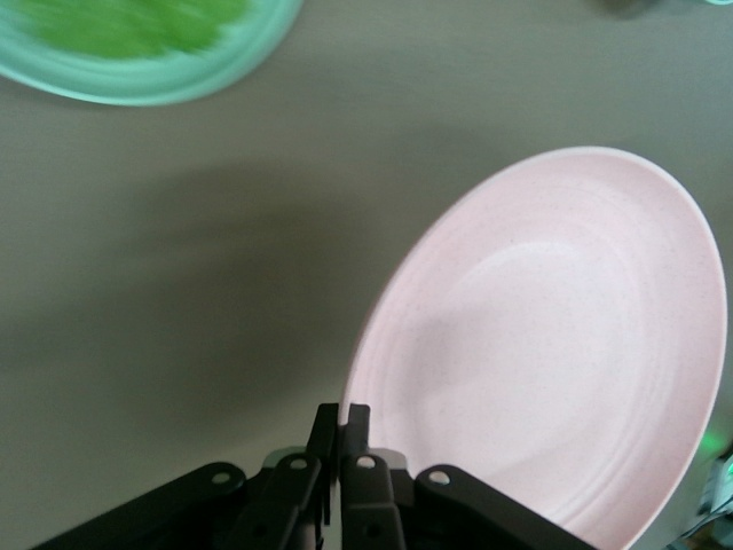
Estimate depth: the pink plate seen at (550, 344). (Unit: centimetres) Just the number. 18.8
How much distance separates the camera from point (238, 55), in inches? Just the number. 9.3
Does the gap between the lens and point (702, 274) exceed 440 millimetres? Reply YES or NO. NO
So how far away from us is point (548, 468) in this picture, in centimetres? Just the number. 20.3
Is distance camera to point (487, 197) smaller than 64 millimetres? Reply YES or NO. NO
